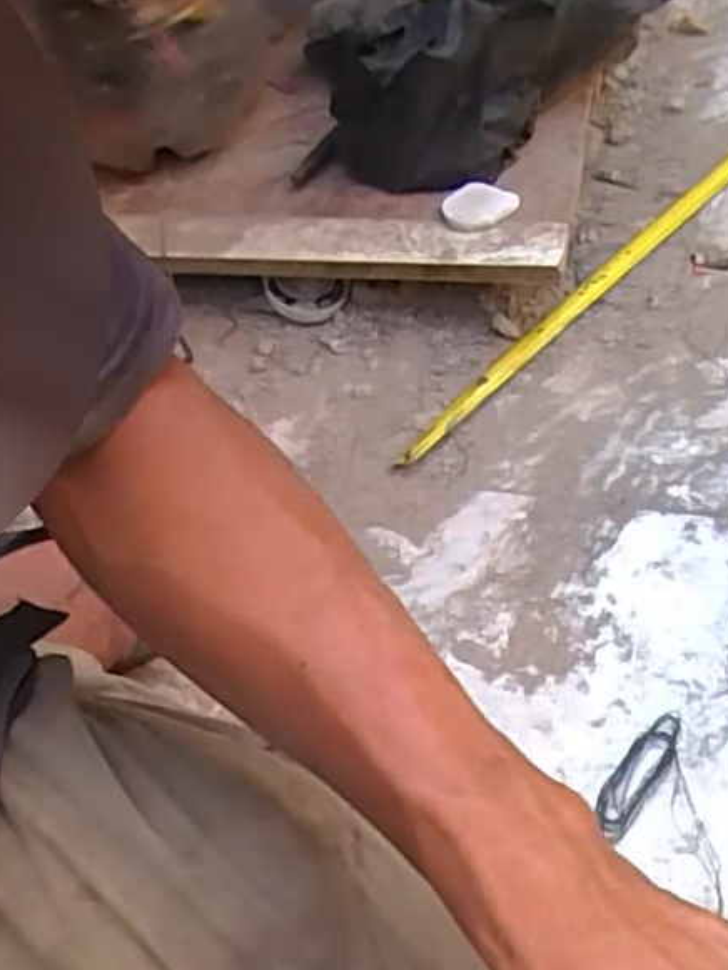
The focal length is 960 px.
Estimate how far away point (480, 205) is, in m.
0.78
